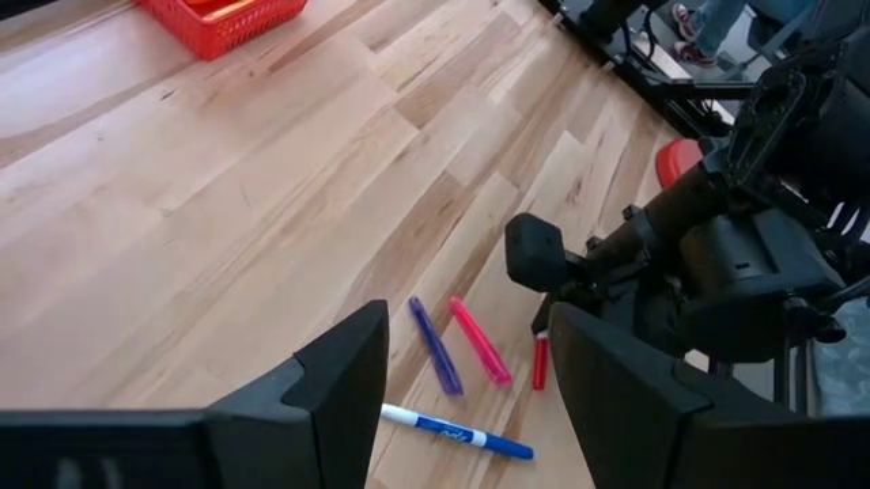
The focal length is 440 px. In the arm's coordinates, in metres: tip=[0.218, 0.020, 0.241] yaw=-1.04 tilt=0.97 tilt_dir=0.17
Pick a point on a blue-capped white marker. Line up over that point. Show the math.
Blue-capped white marker: at (456, 433)
Going straight down, the gripper lands at: (288, 438)
Error right in the image ≈ 0.124 m
Error up in the image ≈ 0.010 m
Image right, in the arm's axes = (cos(yaw), sin(yaw)) = (cos(-1.04), sin(-1.04)) = (0.506, -0.862)
Image up, in the arm's axes = (-sin(yaw), cos(yaw)) = (0.862, 0.506)
Move = error right × image right + error up × image up = 0.124 × (0.506, -0.862) + 0.010 × (0.862, 0.506) = (0.071, -0.102) m
Target = tip + move = (0.218, 0.020) + (0.071, -0.102) = (0.289, -0.082) m
Distance to move = √(0.071² + (-0.102)²) = 0.124 m
Already lined up (within 0.02 m)? 0.124 ≥ 0.02, so no
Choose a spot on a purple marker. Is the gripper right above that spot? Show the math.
Purple marker: at (435, 345)
Going straight down, the gripper lands at: (288, 438)
Error right in the image ≈ 0.104 m
Error up in the image ≈ 0.076 m
Image right, in the arm's axes = (cos(yaw), sin(yaw)) = (cos(-1.04), sin(-1.04)) = (0.506, -0.862)
Image up, in the arm's axes = (-sin(yaw), cos(yaw)) = (0.862, 0.506)
Move = error right × image right + error up × image up = 0.104 × (0.506, -0.862) + 0.076 × (0.862, 0.506) = (0.118, -0.051) m
Target = tip + move = (0.218, 0.020) + (0.118, -0.051) = (0.336, -0.031) m
Distance to move = √(0.118² + (-0.051)²) = 0.129 m
Lined up (within 0.02 m)? 0.129 ≥ 0.02, so no
